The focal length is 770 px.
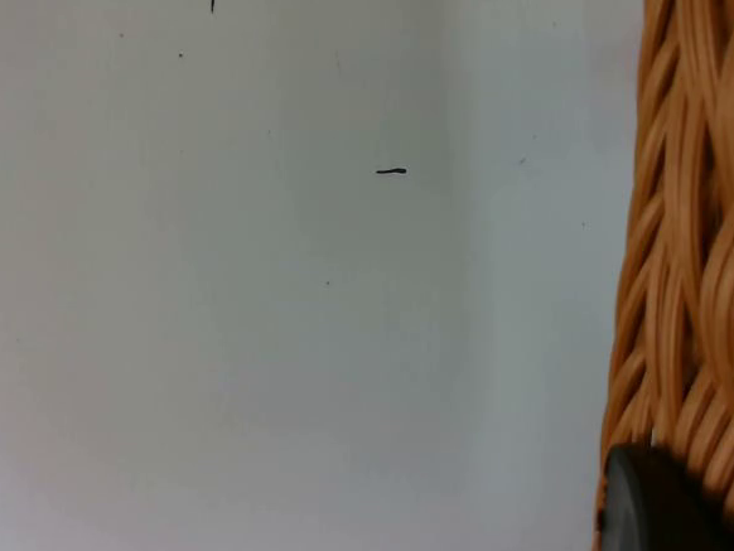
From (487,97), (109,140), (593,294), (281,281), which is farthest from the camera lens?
(593,294)

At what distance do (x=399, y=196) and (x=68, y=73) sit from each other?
0.14 m

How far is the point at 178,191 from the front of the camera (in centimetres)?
30.9

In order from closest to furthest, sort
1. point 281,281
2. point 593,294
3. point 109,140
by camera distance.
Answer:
point 109,140 → point 281,281 → point 593,294

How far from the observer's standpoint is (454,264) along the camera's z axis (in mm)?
362

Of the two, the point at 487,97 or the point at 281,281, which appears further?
the point at 487,97

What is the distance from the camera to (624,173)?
397 mm

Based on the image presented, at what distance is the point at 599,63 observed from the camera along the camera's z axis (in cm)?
38.5

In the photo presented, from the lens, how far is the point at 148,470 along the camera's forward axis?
0.31m

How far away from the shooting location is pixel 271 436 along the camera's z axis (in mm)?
332

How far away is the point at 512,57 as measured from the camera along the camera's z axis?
365 millimetres

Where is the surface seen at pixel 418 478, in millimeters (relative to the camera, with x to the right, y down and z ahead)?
(24, 95, 362)

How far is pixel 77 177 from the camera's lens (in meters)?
0.29

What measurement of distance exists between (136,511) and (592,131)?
0.27 m

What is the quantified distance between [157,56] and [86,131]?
4.0 centimetres

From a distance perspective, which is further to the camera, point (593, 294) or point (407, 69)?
point (593, 294)

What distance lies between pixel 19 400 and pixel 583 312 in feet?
0.86

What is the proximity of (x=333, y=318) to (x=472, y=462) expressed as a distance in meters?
0.10

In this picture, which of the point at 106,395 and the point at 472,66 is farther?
the point at 472,66

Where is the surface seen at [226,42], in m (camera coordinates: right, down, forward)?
(-0.056, -0.093, 0.312)

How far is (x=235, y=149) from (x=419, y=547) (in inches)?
7.96

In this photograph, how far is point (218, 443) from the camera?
0.32 metres

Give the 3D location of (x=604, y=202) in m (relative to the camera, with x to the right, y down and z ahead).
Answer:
(0.121, -0.037, 0.393)
